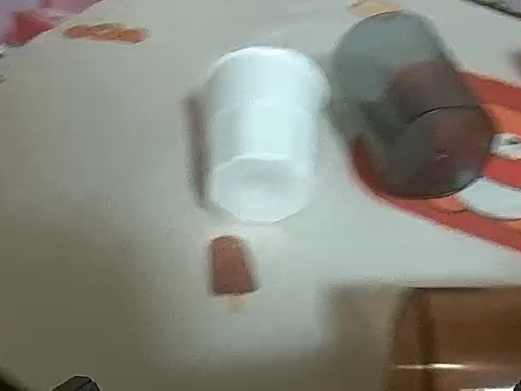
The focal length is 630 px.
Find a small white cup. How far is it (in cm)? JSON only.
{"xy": [264, 101], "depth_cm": 28.6}
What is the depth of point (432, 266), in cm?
29.9
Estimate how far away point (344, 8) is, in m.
0.504
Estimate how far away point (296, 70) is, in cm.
30.2
